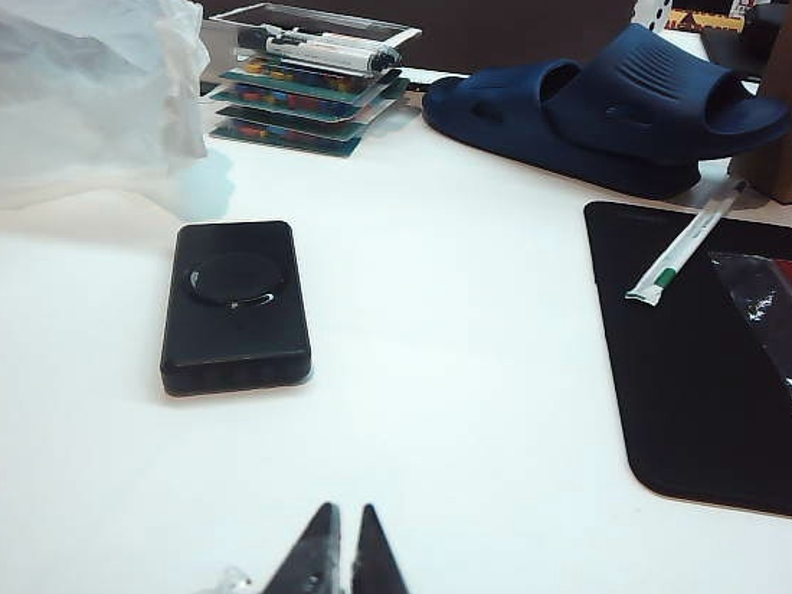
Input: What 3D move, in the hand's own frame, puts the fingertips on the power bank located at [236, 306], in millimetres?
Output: 84 to the left; 118 down; 215 forward
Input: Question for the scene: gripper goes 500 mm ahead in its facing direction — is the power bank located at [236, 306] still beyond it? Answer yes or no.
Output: no
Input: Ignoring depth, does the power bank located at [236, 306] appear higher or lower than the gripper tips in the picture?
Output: higher
